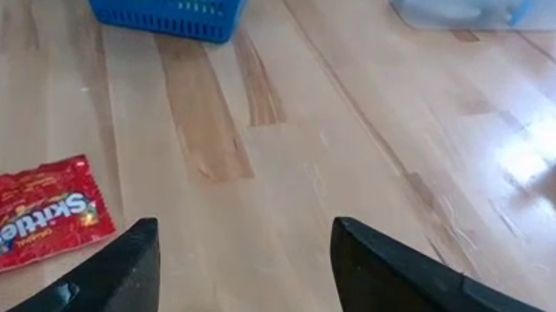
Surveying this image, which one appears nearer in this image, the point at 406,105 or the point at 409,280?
the point at 409,280

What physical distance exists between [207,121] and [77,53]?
0.139m

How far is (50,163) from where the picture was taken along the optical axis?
0.929 ft

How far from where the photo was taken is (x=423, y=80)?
0.410 m

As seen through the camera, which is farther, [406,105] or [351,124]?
[406,105]

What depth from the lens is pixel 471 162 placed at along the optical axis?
344mm

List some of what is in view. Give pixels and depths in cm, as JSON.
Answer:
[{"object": "red packet", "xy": [30, 217], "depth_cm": 24.8}]

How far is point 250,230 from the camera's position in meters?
0.274

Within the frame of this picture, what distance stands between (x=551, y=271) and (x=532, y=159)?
0.319 feet

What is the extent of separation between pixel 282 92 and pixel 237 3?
3.24 inches

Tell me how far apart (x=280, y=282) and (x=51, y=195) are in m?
0.143

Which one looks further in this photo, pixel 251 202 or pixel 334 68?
pixel 334 68

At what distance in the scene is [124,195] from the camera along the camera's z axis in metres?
0.278

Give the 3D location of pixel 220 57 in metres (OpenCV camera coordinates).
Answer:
(-0.050, -0.085, 0.398)

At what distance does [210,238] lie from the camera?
0.265 m

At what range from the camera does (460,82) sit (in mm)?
413

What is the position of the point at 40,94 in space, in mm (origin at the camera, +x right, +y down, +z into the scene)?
(-181, -47, 333)

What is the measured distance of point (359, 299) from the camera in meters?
0.096
